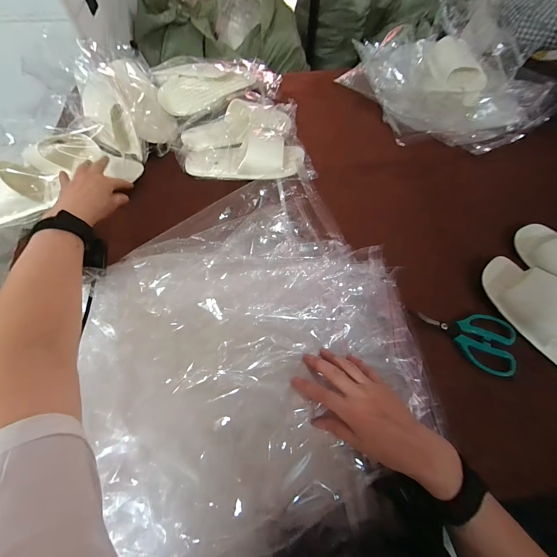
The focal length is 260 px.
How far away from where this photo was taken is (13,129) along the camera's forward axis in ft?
3.56

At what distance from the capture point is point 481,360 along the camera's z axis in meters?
0.39

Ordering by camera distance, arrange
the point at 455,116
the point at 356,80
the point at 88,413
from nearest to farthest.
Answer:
the point at 88,413, the point at 455,116, the point at 356,80

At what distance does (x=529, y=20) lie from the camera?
0.66 meters

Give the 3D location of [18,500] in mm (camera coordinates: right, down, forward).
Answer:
(-151, 129, 152)

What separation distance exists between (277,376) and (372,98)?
70.9cm

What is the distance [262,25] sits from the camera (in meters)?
1.23

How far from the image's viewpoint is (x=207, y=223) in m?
0.40

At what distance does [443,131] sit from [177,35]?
57.67 inches

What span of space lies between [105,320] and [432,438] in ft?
1.38

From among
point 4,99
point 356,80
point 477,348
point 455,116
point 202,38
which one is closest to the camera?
point 477,348

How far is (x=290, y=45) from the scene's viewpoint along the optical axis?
1.32m

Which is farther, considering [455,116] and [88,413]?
[455,116]

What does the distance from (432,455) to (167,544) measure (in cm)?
28.3

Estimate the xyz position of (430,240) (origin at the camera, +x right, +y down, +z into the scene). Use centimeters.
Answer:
(34.0, -8.6, 58.2)

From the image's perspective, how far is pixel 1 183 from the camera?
17.96 inches

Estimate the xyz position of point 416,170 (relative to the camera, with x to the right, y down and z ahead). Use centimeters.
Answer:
(33.6, -26.4, 63.5)

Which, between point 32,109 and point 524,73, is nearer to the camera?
point 524,73

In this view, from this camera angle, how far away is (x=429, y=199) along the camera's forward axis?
60.3cm

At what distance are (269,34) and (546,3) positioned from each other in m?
1.06

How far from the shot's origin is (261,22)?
123.1 centimetres

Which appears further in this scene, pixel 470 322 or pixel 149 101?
pixel 149 101

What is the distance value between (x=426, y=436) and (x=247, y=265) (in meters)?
0.31
